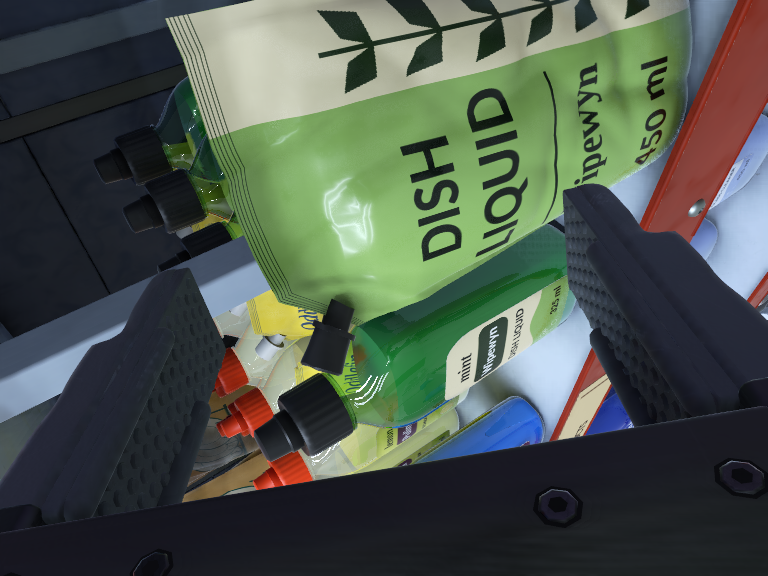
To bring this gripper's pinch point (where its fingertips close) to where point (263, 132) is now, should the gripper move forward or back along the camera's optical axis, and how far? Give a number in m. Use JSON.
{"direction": "forward", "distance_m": 0.026}

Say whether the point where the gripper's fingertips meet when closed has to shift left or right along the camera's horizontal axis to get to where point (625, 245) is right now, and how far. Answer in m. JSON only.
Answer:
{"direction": "right", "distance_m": 0.047}

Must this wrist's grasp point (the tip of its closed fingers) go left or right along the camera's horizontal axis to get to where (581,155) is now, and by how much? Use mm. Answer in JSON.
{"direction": "right", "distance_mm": 73}

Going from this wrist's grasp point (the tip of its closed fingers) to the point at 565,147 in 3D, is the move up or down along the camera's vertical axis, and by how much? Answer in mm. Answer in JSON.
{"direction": "up", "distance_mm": 47}

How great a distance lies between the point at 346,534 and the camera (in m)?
0.061

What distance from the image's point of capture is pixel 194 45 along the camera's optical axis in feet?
0.529

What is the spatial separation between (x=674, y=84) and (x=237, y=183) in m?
0.171

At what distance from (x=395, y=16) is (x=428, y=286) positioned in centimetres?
9.7

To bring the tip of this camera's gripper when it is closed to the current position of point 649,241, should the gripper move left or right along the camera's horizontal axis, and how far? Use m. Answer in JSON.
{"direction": "right", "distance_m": 0.052}

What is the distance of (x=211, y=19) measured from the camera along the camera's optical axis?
16.2 centimetres

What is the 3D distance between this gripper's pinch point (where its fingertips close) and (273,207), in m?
0.057

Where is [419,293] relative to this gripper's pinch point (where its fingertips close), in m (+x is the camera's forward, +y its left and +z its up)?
(0.075, -0.014, -0.005)

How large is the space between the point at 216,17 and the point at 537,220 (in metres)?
0.135

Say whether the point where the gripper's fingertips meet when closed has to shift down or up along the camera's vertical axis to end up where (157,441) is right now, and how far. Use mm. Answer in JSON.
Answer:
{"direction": "down", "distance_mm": 34}

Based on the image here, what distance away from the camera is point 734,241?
652 millimetres

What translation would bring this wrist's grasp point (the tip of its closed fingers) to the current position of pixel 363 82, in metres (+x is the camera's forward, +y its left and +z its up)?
(0.024, 0.006, 0.059)

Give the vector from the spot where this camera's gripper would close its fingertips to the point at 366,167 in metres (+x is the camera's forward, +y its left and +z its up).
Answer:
(0.038, 0.005, 0.036)

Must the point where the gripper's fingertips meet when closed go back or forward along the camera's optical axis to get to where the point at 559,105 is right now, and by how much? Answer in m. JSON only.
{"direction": "forward", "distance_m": 0.049}

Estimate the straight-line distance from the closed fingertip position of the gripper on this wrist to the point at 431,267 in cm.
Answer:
6.6

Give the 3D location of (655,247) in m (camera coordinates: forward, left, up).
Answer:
(0.110, -0.051, 0.008)
